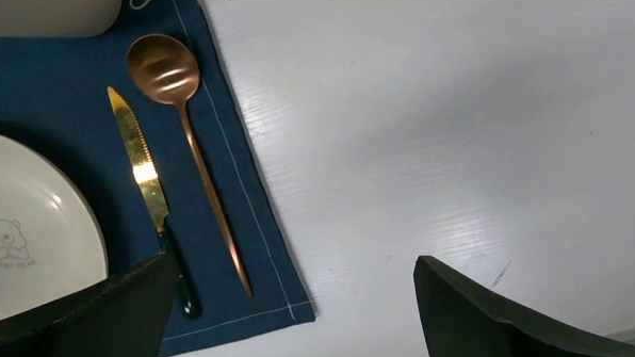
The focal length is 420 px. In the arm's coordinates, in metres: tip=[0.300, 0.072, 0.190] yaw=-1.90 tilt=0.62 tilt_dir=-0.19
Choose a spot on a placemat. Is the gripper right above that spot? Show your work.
Placemat: at (34, 91)
Spot straight below the gripper: (326, 176)
Error right in the picture ≈ -0.222 m
Error up in the picture ≈ 0.064 m
Picture right, in the arm's axes = (cos(yaw), sin(yaw)) = (cos(-1.90), sin(-1.90)) = (-0.323, -0.946)
Picture up, in the arm's axes = (-sin(yaw), cos(yaw)) = (0.946, -0.323)
Move = error right × picture right + error up × picture up = -0.222 × (-0.323, -0.946) + 0.064 × (0.946, -0.323) = (0.132, 0.189) m
Target = tip + move = (0.300, 0.072) + (0.132, 0.189) = (0.432, 0.261) m
Distance to move = √(0.132² + 0.189²) = 0.231 m
Lined up (within 0.02 m)? 0.231 ≥ 0.02, so no
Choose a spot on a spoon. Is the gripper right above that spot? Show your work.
Spoon: at (164, 67)
Spot straight below the gripper: (326, 176)
Error right in the picture ≈ -0.110 m
Error up in the picture ≈ 0.079 m
Picture right, in the arm's axes = (cos(yaw), sin(yaw)) = (cos(-1.90), sin(-1.90)) = (-0.323, -0.946)
Picture up, in the arm's axes = (-sin(yaw), cos(yaw)) = (0.946, -0.323)
Move = error right × picture right + error up × picture up = -0.110 × (-0.323, -0.946) + 0.079 × (0.946, -0.323) = (0.110, 0.079) m
Target = tip + move = (0.300, 0.072) + (0.110, 0.079) = (0.410, 0.151) m
Distance to move = √(0.110² + 0.079²) = 0.135 m
Lined up (within 0.02 m)? 0.135 ≥ 0.02, so no
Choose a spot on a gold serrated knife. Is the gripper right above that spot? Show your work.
Gold serrated knife: at (145, 174)
Spot straight below the gripper: (326, 176)
Error right in the picture ≈ -0.142 m
Error up in the picture ≈ 0.000 m
Picture right, in the arm's axes = (cos(yaw), sin(yaw)) = (cos(-1.90), sin(-1.90)) = (-0.323, -0.946)
Picture up, in the arm's axes = (-sin(yaw), cos(yaw)) = (0.946, -0.323)
Move = error right × picture right + error up × picture up = -0.142 × (-0.323, -0.946) + 0.000 × (0.946, -0.323) = (0.046, 0.134) m
Target = tip + move = (0.300, 0.072) + (0.046, 0.134) = (0.346, 0.206) m
Distance to move = √(0.046² + 0.134²) = 0.142 m
Lined up (within 0.02 m)? 0.142 ≥ 0.02, so no
